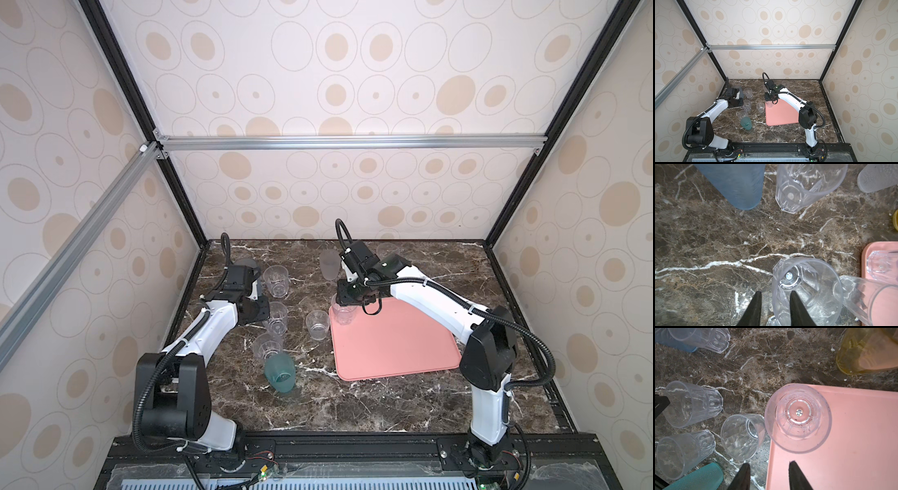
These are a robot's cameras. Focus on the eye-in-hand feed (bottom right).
Q1. State the lateral offset of the tray located at column 869, row 444 with respect to the gripper tips. Give it in millimetres.
A1. right by 174 mm

Q2. What's the approach-axis offset to the tray located at column 869, row 444 from the fingertips, in millimetres?
A2. 81 mm

